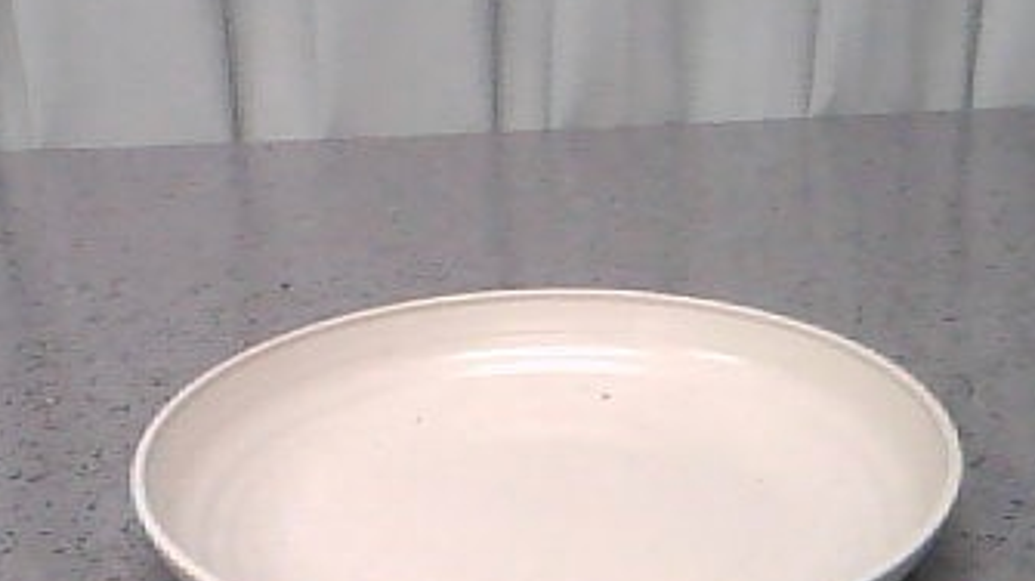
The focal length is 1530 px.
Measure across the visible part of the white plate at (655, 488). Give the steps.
True size: about 18.6 cm
Edge pixels: (134, 495), (956, 485)
Size in pixels = sqrt((956 - 134)^2 + (495 - 485)^2) = 822 px
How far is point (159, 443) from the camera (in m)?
0.375
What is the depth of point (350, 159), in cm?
72.7
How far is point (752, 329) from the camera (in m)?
0.437
